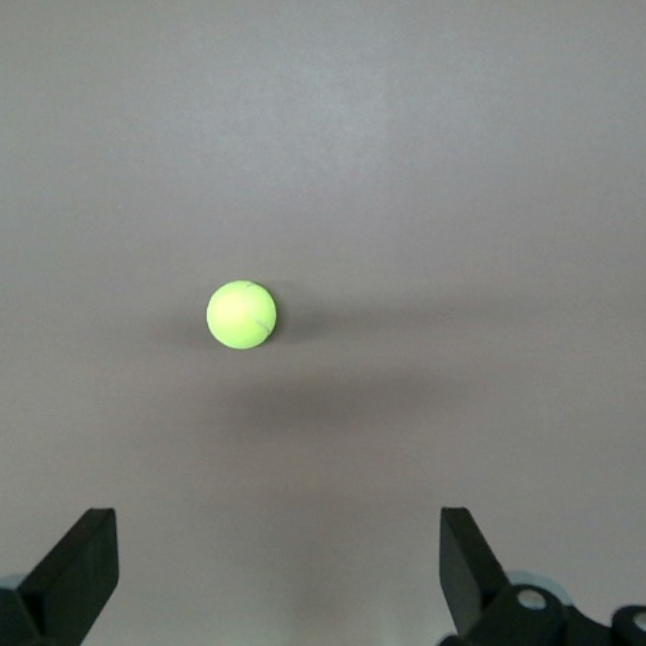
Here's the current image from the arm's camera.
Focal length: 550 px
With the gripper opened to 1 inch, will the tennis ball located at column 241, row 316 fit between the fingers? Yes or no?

No

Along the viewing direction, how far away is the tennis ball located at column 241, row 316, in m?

Approx. 0.504 metres

